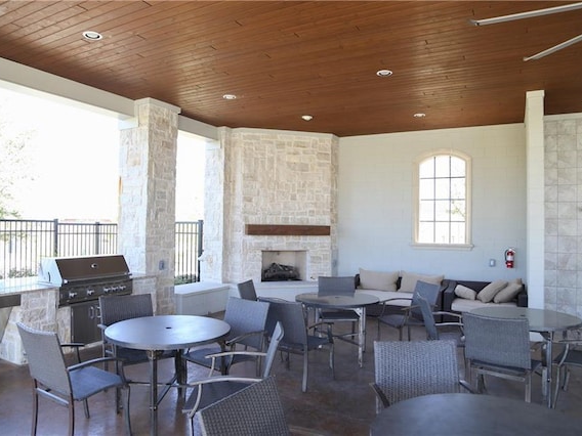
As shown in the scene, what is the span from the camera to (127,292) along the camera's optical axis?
18.0ft

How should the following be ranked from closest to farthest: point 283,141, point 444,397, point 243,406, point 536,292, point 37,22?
point 243,406
point 444,397
point 37,22
point 536,292
point 283,141

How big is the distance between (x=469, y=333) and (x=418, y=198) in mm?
5063

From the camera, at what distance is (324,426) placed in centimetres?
328

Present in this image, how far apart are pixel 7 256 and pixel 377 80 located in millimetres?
6217

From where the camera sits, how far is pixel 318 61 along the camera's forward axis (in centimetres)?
468

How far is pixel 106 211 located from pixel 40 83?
9.66 m

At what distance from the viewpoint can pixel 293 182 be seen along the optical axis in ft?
26.7

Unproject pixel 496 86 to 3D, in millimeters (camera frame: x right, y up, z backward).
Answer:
(2550, 1636, -5488)

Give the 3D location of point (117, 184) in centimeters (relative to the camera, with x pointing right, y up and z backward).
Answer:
(-254, 49, -628)

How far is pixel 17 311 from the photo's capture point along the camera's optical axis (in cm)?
444

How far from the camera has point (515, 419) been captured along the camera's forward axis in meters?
1.86

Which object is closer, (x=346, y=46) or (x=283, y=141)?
(x=346, y=46)

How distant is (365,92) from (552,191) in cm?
335

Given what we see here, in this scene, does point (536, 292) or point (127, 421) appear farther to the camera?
point (536, 292)

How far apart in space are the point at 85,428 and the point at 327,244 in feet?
18.7

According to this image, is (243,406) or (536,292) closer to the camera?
(243,406)

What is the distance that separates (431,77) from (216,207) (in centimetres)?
426

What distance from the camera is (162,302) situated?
245 inches

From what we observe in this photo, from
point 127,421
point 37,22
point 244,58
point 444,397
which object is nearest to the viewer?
point 444,397

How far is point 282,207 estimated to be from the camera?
26.5 feet

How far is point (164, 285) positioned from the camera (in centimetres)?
624

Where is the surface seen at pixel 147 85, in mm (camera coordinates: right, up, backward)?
(-1825, 1681, -5458)
